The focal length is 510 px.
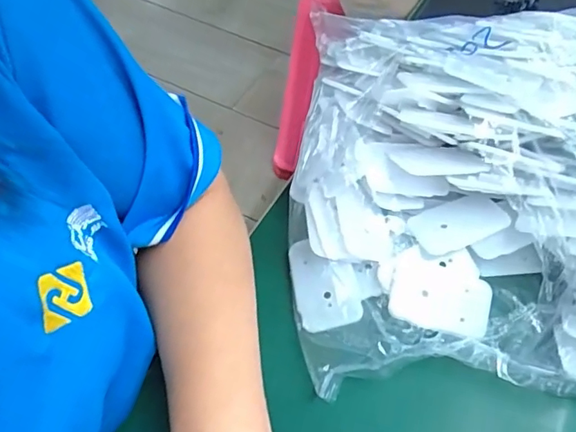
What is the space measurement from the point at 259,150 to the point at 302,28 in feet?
1.625

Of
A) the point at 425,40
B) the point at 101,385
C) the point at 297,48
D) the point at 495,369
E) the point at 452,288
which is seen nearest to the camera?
the point at 101,385

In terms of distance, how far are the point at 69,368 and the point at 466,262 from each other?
0.268 metres

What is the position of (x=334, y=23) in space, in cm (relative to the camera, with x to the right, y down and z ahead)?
(4.4, -18.3, 47.7)

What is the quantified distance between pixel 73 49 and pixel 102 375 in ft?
0.495

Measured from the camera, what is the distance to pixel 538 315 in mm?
320

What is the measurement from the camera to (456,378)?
0.327 metres

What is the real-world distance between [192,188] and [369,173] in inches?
5.55

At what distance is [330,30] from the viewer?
0.481m

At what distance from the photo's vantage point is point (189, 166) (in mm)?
298

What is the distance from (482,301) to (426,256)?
0.049 m

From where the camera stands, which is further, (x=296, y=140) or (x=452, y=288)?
(x=296, y=140)

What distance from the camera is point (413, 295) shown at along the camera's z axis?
1.155ft

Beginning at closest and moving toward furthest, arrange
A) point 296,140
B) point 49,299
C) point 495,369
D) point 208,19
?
point 49,299 < point 495,369 < point 296,140 < point 208,19

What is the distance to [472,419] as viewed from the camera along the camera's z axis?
0.317 meters

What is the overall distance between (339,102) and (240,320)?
0.674 ft

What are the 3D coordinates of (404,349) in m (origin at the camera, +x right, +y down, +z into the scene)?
(0.074, 0.085, 0.322)

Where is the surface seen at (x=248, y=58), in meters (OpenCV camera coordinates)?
(-0.128, -0.519, 1.667)

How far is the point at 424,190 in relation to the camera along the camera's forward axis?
0.379 m

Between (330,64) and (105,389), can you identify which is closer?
(105,389)

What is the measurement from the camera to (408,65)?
417 millimetres

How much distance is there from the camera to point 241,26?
5.584 feet

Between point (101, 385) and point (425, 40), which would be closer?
point (101, 385)
